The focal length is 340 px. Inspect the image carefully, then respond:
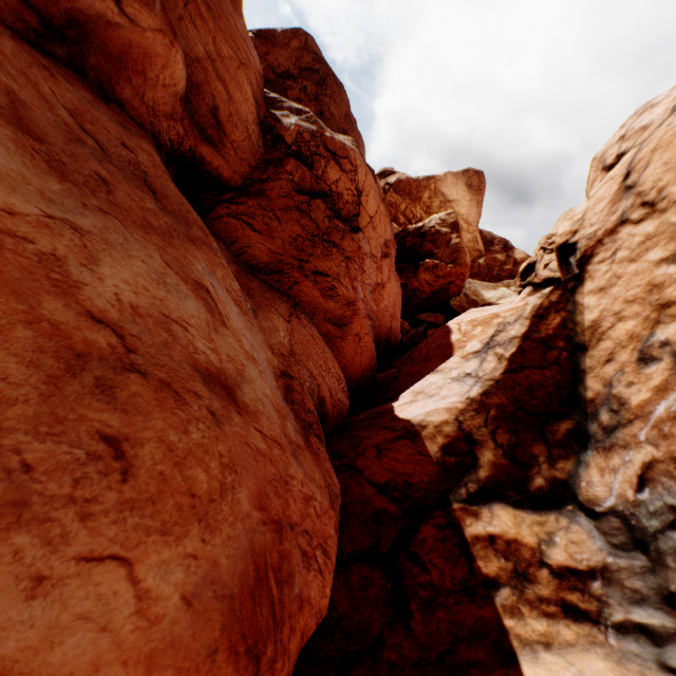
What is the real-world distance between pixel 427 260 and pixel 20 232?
118ft

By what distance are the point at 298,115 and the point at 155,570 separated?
23353 millimetres

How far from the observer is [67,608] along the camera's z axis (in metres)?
3.03

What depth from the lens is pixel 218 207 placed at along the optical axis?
13.9m

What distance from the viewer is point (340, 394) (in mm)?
11438

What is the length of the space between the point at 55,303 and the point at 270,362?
176 inches

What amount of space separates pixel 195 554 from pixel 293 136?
20.2 meters

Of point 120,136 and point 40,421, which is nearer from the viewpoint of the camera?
point 40,421

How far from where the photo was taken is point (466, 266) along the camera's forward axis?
39312mm

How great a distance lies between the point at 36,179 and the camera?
5160 mm

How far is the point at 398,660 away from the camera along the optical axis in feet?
23.0

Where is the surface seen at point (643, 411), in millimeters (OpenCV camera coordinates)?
(7128, 1711, 7879)

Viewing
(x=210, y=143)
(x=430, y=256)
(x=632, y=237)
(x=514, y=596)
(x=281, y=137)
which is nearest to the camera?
(x=514, y=596)

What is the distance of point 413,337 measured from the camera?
21.1 m

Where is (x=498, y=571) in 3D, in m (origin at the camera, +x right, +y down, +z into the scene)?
(3.75, 5.48, 7.92)

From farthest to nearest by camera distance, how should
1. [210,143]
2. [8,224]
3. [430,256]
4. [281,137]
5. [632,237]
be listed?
[430,256]
[281,137]
[210,143]
[632,237]
[8,224]

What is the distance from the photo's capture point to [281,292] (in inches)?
504

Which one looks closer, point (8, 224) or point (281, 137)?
point (8, 224)

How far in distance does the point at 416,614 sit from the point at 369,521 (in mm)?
2076

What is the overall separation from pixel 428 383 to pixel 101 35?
1485 cm

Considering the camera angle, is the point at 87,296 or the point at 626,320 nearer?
the point at 87,296

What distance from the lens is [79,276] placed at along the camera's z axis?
4.57 metres

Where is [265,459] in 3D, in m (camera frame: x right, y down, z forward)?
(-1.15, 1.94, 5.36)
